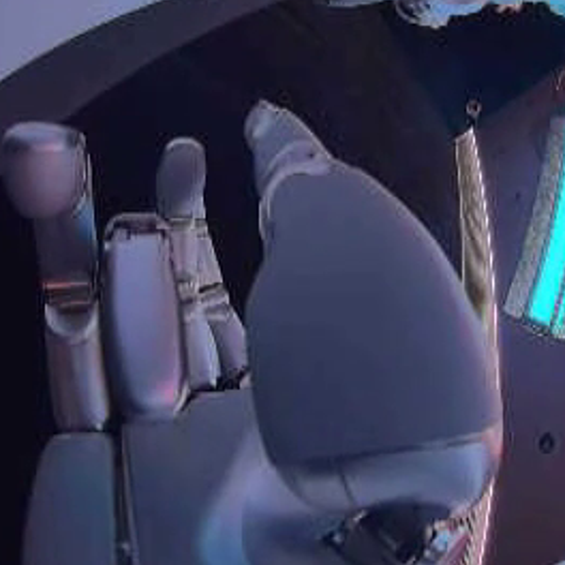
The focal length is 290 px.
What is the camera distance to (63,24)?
137 millimetres

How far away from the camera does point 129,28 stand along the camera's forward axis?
0.216 m

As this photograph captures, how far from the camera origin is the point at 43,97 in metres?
0.178

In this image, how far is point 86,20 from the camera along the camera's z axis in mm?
155
